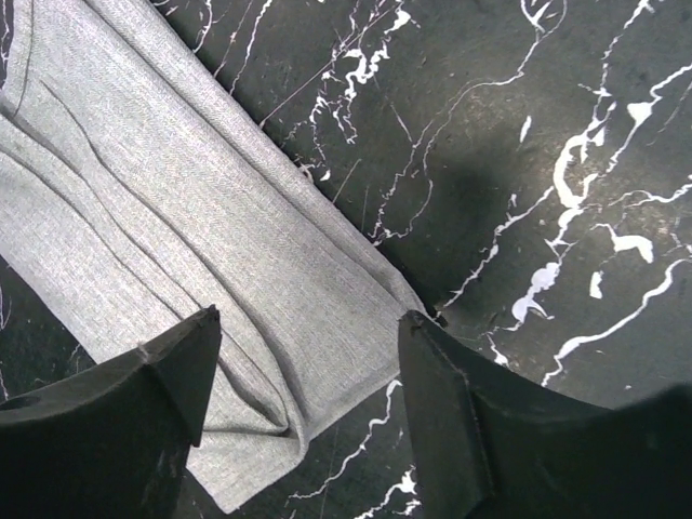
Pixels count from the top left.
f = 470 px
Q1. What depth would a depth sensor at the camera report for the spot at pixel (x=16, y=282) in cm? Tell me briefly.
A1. 28.7 cm or so.

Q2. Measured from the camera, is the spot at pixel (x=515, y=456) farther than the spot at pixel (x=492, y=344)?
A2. No.

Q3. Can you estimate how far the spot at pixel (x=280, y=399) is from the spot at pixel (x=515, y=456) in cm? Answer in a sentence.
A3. That's roughly 19.1 cm.

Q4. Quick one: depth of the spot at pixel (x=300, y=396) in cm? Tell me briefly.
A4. Estimated at 23.6 cm.

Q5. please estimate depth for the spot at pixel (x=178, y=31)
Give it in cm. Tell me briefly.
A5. Close to 22.1 cm.

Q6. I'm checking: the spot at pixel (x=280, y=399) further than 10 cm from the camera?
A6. Yes.

